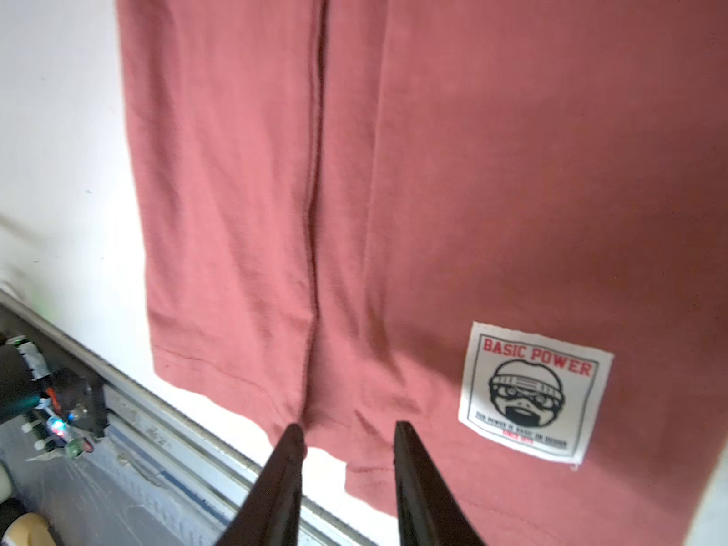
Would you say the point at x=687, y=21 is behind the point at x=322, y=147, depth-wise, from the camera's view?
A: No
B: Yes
A
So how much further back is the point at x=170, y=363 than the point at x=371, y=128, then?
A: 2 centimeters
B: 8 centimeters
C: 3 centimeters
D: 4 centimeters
B
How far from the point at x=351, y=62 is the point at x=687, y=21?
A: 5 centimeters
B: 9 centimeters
B
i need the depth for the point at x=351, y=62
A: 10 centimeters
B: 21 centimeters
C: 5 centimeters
A
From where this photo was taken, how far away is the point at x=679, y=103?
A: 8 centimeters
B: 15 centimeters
A
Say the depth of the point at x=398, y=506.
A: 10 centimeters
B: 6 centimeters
B
